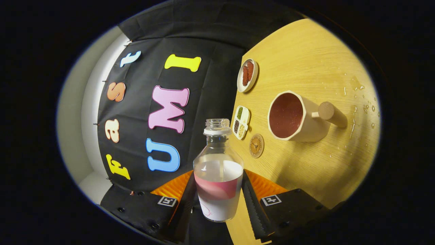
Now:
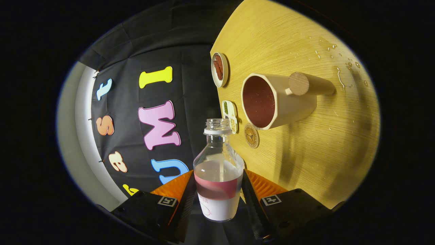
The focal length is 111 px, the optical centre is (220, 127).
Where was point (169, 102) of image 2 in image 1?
[187, 89]
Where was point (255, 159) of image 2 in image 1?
[252, 169]
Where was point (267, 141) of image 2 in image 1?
[270, 154]
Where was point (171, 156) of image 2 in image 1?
[168, 141]
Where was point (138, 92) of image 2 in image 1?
[161, 71]
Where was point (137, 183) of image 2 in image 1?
[122, 157]
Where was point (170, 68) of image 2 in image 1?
[199, 59]
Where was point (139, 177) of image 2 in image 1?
[127, 151]
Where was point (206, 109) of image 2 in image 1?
[219, 108]
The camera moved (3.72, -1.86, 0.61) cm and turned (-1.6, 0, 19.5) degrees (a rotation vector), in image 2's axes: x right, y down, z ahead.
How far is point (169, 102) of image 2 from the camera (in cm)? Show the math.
Same point in image 1: (187, 89)
Lens distortion: too large to triangulate
Depth by eye: about 69.3 cm
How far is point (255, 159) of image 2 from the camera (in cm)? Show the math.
Same point in image 1: (252, 169)
Lens distortion: too large to triangulate
Depth by eye: about 40.4 cm
